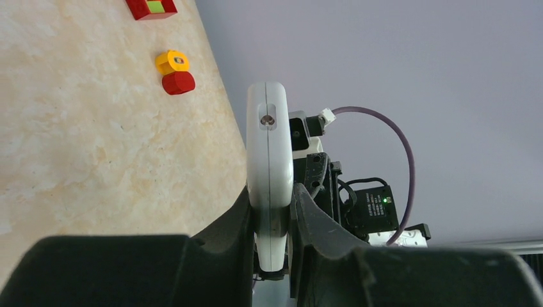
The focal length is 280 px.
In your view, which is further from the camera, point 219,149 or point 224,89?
point 224,89

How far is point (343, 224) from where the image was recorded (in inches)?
13.54

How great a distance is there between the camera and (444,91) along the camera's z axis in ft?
2.188

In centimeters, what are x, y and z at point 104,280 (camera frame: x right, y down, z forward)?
(-1.9, 1.4, 3.0)

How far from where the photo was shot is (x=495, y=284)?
32 millimetres

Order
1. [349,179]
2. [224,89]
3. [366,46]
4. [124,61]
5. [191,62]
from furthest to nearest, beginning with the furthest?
[349,179], [224,89], [366,46], [191,62], [124,61]

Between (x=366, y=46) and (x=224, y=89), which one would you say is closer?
(x=366, y=46)

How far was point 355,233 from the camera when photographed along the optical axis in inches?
13.24

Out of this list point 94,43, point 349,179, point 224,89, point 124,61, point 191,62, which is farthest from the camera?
point 349,179

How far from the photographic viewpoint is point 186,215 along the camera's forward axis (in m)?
0.517

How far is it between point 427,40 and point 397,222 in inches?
20.37

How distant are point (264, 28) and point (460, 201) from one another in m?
0.708

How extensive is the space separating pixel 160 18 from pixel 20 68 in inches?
11.83

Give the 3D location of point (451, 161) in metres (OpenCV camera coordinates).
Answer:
(0.460, 0.021, 0.718)

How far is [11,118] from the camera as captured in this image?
29.4 centimetres

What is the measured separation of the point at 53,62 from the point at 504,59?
33.15 inches

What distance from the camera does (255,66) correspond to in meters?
0.775

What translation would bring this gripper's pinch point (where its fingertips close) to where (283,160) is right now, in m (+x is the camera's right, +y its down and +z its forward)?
(0.003, -0.017, -0.047)

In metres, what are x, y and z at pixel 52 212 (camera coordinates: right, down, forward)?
(-0.254, 0.067, 0.311)

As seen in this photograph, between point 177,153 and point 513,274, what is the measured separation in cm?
53.9

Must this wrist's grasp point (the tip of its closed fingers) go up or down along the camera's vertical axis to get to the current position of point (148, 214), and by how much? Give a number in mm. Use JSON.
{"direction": "down", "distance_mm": 77}

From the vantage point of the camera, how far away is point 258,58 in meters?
0.765

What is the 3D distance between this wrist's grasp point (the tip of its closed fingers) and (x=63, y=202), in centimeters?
30.9

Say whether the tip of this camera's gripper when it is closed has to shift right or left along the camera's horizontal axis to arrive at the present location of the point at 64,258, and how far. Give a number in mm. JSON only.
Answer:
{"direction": "left", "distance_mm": 24}

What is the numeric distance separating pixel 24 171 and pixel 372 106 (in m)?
0.695

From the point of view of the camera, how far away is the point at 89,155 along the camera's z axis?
1.196 ft

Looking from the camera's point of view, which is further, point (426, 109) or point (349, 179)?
point (349, 179)
